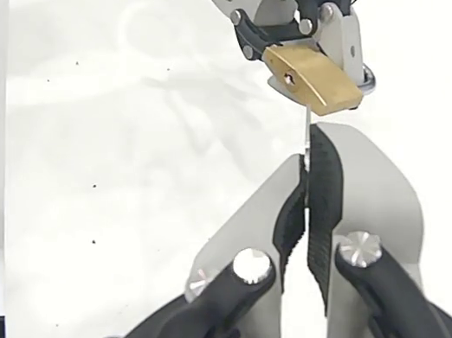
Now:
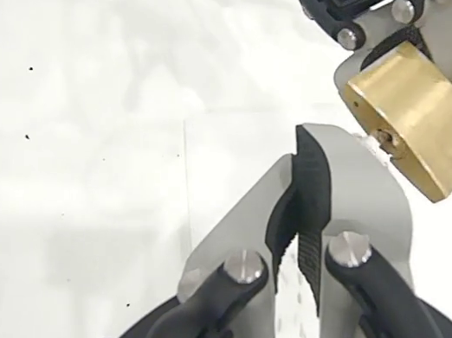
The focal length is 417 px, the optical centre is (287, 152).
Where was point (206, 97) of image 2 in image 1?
[245, 178]
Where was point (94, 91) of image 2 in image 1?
[150, 192]
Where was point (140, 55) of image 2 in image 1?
[184, 156]
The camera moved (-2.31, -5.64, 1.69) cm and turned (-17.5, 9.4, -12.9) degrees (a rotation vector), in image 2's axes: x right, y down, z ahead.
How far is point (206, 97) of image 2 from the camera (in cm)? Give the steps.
Match in image 1: (245, 178)
Lens distortion: small
Corrected for the turn = (245, 178) rotated by (17.5, -9.4, 12.9) degrees = (181, 29)
Disparity in y = 29 - 97 = -68 px
Pixels from centre = 29 - 152 = -123 px
Depth = (focal length · move down - pixels from centre · move ahead) / disparity = (417 · (-5.64) - (-123) · 1.69) / (-68) = (-2351.88 - (-207.87)) / (-68) = -2144.01 / (-68) = 31.5 cm
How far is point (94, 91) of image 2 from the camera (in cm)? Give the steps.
Match in image 1: (150, 192)
Lens distortion: too large to triangulate
Depth by eye ≈ 29.8 cm
